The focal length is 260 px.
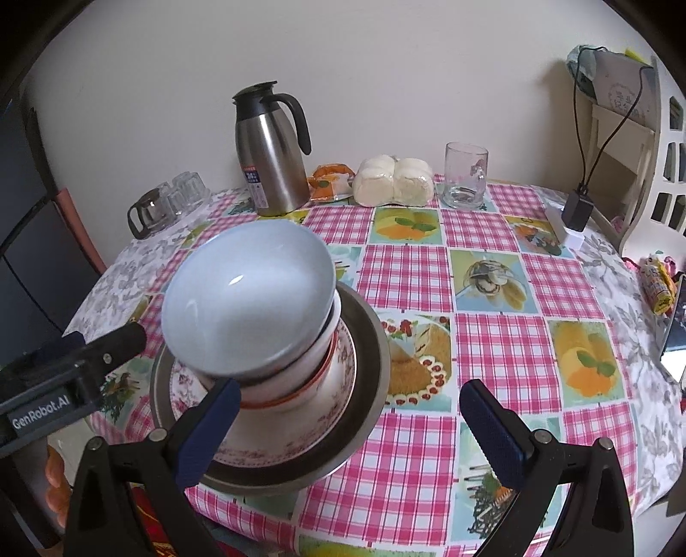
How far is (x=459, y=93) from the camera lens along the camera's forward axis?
0.412 m

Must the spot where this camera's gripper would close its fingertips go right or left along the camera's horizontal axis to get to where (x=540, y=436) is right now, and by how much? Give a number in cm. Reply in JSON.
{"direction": "right", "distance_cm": 6.0}

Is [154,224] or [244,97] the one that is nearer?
[244,97]

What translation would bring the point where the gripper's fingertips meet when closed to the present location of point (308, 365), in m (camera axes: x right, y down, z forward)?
(-0.024, 0.000, 0.018)

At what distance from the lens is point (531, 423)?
19.0 cm

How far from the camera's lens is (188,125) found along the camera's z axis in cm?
53.6

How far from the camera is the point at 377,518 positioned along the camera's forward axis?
15.9cm

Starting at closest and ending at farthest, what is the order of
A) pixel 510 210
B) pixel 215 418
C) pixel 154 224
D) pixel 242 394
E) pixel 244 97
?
pixel 215 418, pixel 242 394, pixel 244 97, pixel 510 210, pixel 154 224

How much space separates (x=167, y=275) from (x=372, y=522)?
0.521 metres

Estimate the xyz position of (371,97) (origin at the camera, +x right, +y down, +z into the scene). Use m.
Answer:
(0.052, -0.464, 0.464)

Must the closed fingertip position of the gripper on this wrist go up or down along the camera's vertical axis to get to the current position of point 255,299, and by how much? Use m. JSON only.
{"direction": "up", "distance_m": 0.038}

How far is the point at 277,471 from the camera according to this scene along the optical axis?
0.152m

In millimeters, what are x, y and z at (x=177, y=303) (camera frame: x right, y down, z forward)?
(-111, 1, 146)

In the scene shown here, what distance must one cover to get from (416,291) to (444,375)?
0.384ft

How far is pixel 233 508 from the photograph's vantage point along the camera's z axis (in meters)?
0.167

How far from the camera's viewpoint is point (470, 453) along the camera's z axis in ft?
0.615

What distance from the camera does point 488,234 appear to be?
37.5 cm

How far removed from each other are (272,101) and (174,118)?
45.8 cm

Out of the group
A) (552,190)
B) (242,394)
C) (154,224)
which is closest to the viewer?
(242,394)

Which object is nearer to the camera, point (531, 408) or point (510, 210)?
point (531, 408)

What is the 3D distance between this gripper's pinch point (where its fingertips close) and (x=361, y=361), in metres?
0.086

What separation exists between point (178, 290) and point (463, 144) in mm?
504

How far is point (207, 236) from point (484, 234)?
536mm

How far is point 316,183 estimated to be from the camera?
50.2 cm

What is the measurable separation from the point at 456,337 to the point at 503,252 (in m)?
0.180

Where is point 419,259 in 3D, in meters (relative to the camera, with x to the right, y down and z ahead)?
(0.100, -0.059, 0.360)

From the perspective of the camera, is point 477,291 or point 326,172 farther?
point 326,172
